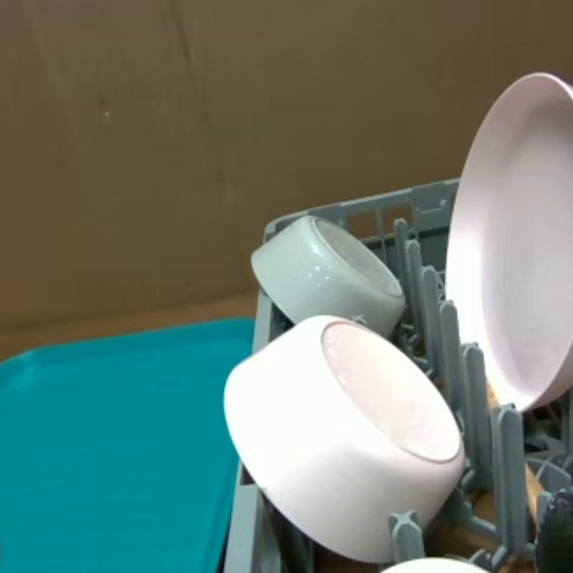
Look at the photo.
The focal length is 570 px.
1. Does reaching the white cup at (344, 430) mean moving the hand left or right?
Should be right.
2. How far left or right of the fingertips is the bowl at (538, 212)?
Roughly 15.6 centimeters to the right.
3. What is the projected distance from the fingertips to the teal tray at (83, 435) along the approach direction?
About 30.9 centimeters, forward only.
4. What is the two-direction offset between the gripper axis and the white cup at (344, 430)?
The sideways and vertical offset from the gripper's axis to the white cup at (344, 430) is 3.1 centimeters to the right and 6.3 centimeters down.
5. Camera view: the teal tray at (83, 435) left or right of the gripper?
Hmm, left.
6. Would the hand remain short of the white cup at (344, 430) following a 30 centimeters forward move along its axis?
no
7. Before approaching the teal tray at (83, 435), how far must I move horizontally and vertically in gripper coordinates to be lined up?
Move 15.0 centimeters to the left and 21.4 centimeters down.
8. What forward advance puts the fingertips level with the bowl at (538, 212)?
24.8 centimeters ahead.
